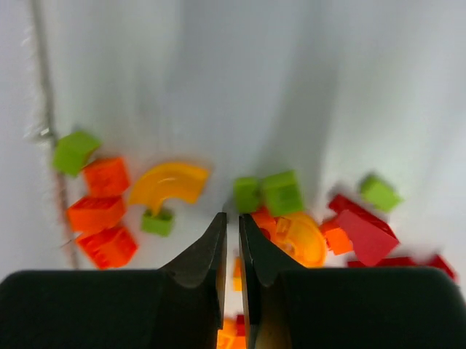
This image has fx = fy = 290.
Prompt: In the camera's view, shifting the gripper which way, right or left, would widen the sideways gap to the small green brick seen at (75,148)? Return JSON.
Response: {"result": "right"}

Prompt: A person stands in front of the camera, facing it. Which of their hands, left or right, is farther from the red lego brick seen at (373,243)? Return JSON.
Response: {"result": "right"}

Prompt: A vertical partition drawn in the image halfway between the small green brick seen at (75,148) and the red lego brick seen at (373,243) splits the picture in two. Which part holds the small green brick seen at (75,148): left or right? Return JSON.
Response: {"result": "left"}

